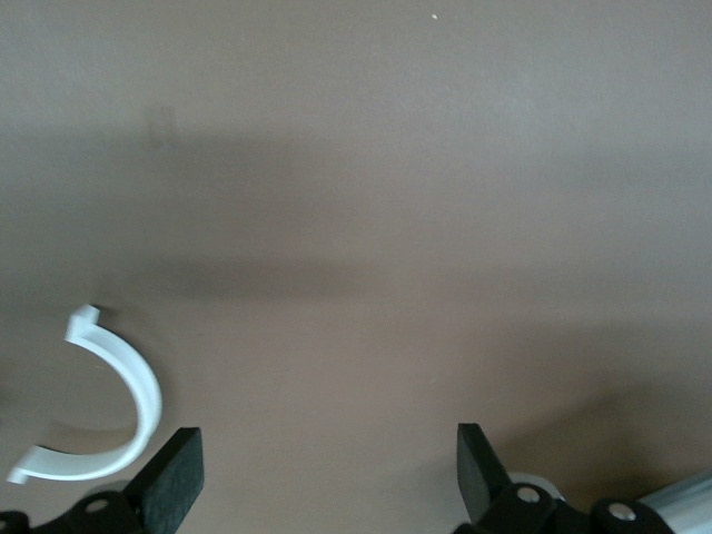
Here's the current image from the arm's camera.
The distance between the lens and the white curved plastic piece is 36.3 centimeters.
